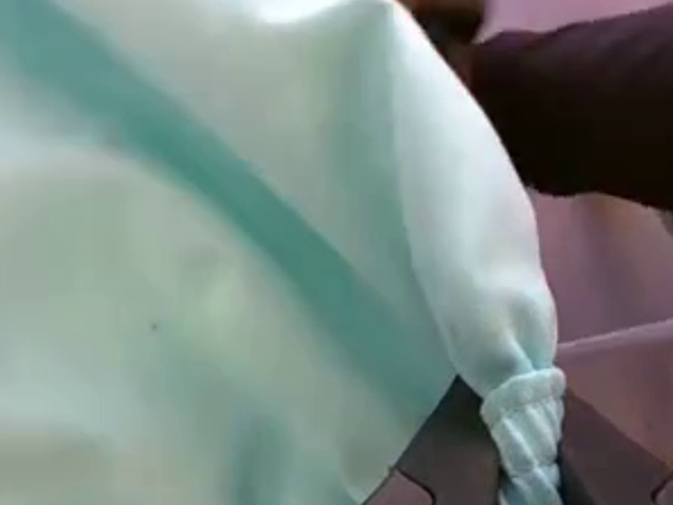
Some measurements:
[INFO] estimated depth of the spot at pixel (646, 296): 103.5cm
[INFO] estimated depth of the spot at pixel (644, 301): 103.3cm
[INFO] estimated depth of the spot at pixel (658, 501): 6.3cm
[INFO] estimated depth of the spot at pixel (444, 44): 22.5cm
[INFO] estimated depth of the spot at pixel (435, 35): 22.3cm
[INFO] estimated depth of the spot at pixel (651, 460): 7.3cm
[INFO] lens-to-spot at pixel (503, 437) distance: 8.1cm
